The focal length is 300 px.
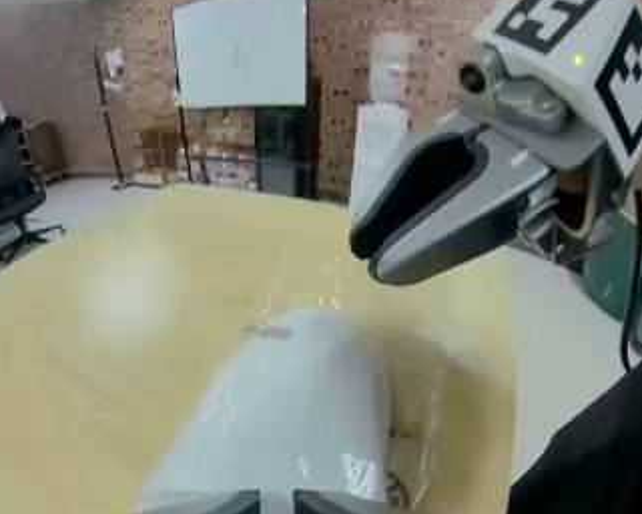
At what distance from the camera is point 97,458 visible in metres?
0.120

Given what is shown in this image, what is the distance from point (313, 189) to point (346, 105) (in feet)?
2.404

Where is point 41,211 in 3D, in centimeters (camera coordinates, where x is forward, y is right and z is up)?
(270.4, -312.4, 74.2)

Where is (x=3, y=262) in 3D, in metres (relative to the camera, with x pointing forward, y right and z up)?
(1.709, -2.526, 0.155)

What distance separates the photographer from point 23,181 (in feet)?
6.022

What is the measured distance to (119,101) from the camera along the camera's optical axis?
3.152m

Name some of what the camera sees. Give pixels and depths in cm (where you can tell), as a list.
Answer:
- footwear (281, 398)
- plastic bag (428, 420): 17.0 cm

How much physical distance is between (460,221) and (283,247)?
238 millimetres

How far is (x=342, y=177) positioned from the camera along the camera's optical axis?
8.975 ft

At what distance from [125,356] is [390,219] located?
0.703 feet

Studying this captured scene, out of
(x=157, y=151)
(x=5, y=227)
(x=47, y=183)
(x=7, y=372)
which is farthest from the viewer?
(x=47, y=183)

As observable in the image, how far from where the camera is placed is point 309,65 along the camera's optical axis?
2.015m

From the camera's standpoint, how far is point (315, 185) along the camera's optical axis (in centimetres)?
276.8

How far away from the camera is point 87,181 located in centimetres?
366.6

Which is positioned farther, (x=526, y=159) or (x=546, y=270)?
(x=546, y=270)

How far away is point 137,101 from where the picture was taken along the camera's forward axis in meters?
3.070

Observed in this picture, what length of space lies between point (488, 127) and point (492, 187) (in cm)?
4.2

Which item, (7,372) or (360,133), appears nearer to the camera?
(7,372)
